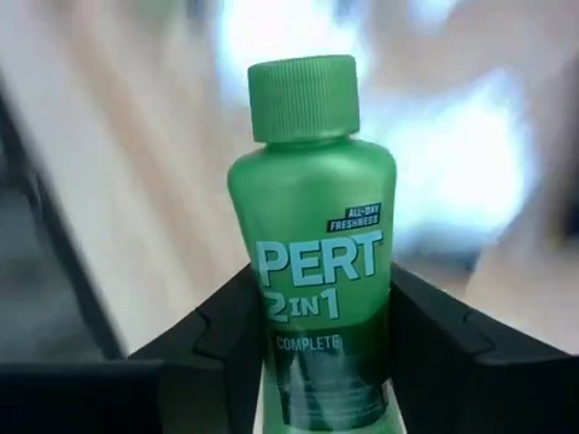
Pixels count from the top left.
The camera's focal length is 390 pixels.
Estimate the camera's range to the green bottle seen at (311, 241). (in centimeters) 7.5 centimeters
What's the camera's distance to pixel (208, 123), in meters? 0.259 meters
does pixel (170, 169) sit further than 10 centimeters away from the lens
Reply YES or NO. YES
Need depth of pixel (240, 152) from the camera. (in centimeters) 25.1 centimeters
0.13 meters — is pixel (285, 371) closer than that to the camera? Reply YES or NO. YES
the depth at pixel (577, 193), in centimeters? 18.7 centimeters
